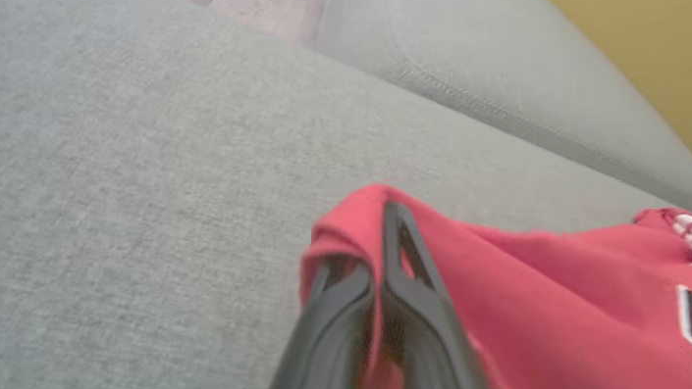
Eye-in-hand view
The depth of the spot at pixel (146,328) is 13.2 centimeters.
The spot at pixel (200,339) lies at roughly 13.5 centimeters from the camera.
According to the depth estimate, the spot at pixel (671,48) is 88.2 centimeters from the camera.
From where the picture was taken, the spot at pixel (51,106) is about 17.7 centimeters away.
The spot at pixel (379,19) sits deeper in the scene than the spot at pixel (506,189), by 34.0 centimeters.
